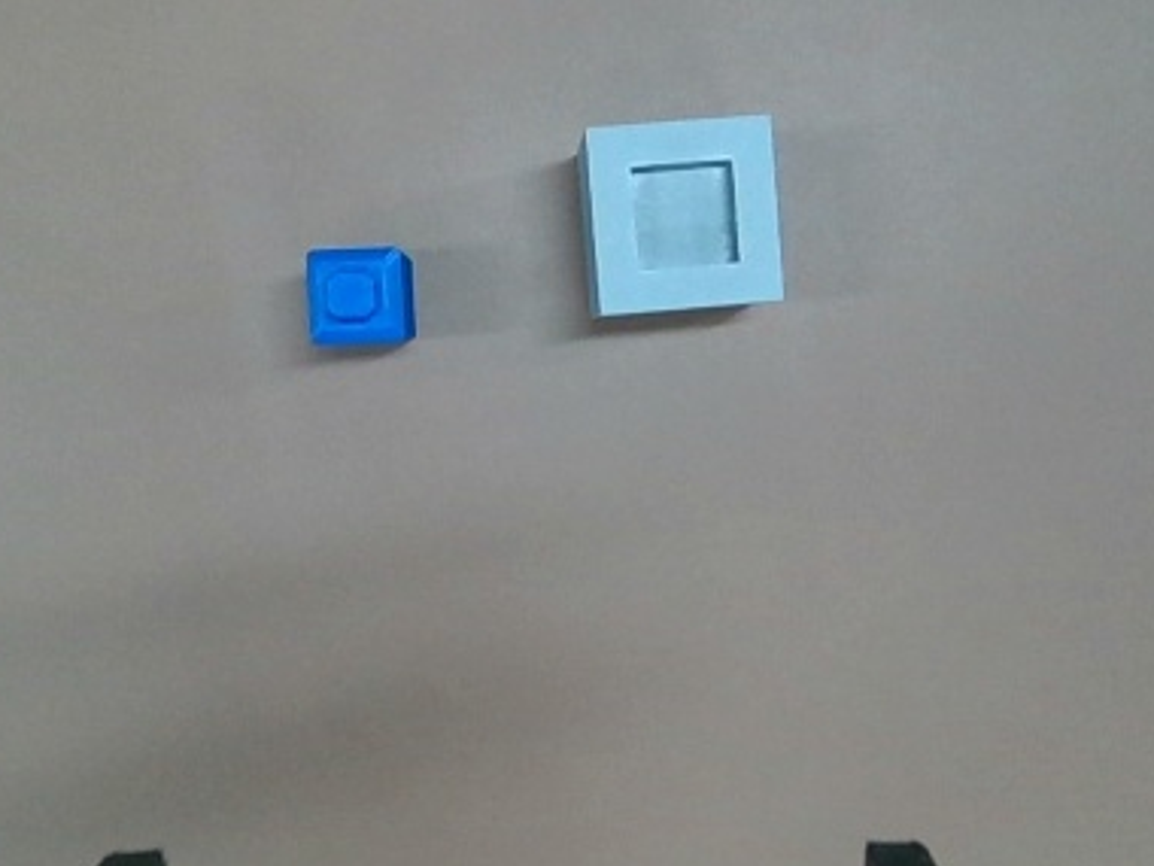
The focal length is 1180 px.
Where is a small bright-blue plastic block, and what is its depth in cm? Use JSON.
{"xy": [356, 290], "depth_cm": 56.3}
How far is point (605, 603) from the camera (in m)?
0.661
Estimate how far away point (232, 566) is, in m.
0.645
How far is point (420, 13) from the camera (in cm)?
62.7
